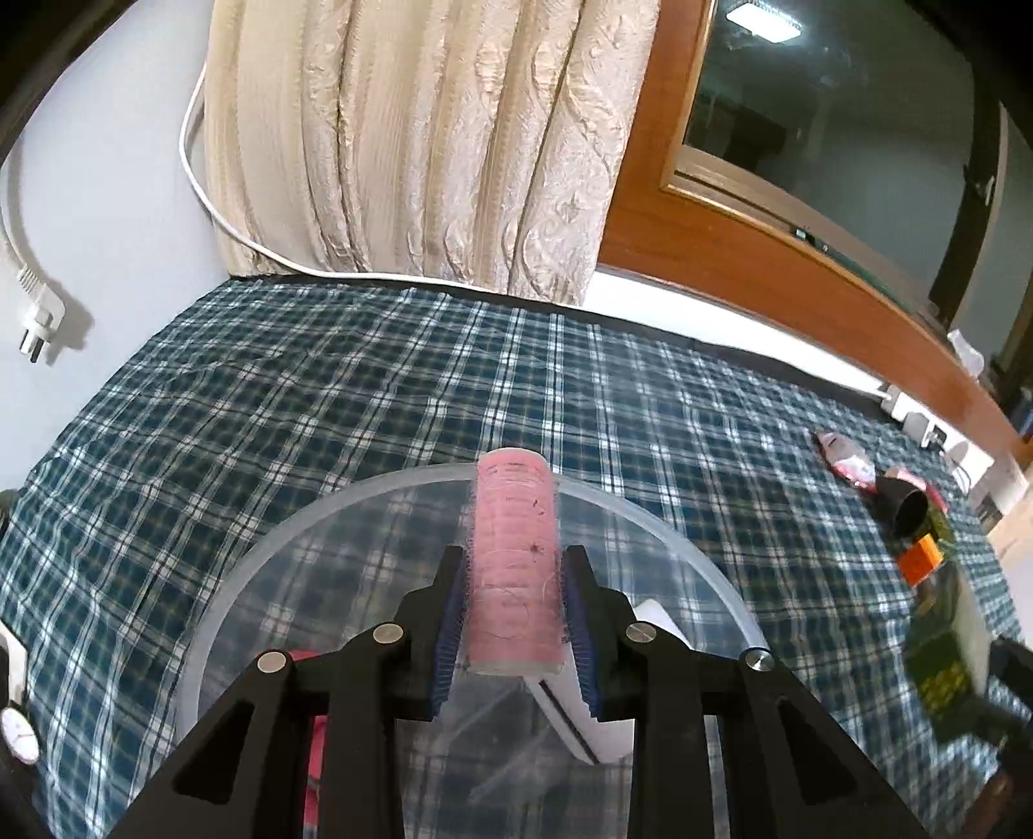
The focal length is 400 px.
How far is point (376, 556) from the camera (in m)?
0.171
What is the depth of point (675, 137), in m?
0.272
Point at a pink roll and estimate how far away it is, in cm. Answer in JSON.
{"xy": [514, 621], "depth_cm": 9.6}
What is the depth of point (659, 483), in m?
0.240
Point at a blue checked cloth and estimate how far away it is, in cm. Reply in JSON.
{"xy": [277, 394], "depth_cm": 23.3}
